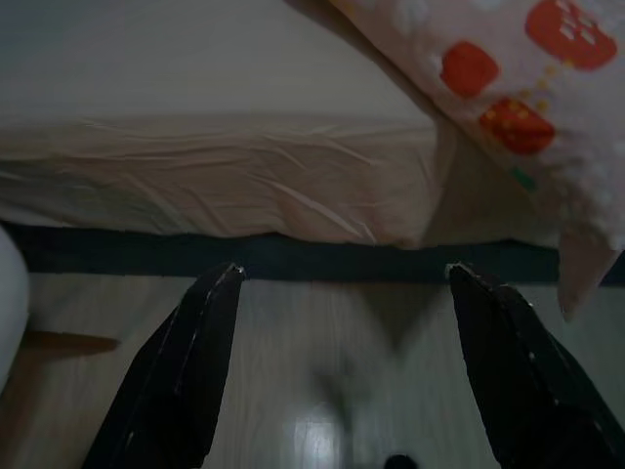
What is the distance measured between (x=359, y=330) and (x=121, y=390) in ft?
2.614

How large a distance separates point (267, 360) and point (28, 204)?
477mm

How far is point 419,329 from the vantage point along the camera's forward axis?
853mm

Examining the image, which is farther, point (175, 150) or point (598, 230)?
point (175, 150)

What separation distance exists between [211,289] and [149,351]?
18mm

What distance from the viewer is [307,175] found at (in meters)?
0.518

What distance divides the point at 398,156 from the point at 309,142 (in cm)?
11.5

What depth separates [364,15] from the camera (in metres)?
0.484

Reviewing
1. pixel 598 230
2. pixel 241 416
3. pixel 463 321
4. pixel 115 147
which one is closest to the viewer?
pixel 463 321

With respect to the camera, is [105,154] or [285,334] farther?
[285,334]

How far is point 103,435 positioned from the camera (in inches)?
2.46

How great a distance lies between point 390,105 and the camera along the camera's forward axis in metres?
0.482

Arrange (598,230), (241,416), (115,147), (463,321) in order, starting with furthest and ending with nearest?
1. (241,416)
2. (115,147)
3. (598,230)
4. (463,321)

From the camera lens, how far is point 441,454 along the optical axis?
72.9 cm

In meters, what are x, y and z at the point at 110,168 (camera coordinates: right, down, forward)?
(-0.255, -0.078, 0.498)

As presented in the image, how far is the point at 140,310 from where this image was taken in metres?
0.798

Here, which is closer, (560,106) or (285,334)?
(560,106)

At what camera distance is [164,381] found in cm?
6.8

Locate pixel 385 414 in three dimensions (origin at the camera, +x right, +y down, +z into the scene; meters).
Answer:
(0.136, 0.350, 0.750)

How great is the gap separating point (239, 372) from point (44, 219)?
422 mm

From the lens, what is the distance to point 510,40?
40.5cm

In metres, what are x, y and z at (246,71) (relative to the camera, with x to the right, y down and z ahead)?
(-0.085, -0.202, 0.503)

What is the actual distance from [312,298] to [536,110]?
1.908 ft
